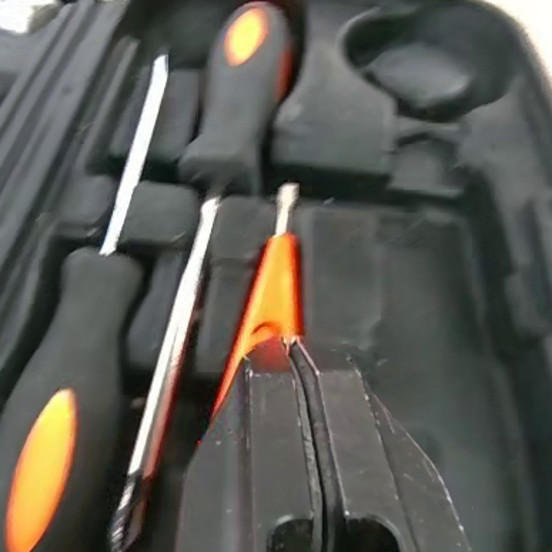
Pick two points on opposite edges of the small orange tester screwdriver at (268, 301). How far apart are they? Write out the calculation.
Actual span ≈ 1.2 cm
Edge pixels: (250, 296), (302, 312)
Span in pixels = √((302 - 250)² + (312 - 296)²) = 54 px
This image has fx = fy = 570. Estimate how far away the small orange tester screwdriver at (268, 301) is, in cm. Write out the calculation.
Depth = focal length × actual span / span in pixels = 570 × 1.2 / 54 = 12.7 cm
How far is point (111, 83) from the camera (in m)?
0.17
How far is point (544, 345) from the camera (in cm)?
12.2
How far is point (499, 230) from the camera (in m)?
0.14
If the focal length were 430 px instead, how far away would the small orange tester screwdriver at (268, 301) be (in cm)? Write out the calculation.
Depth = focal length × actual span / span in pixels = 430 × 1.2 / 54 = 9.6 cm
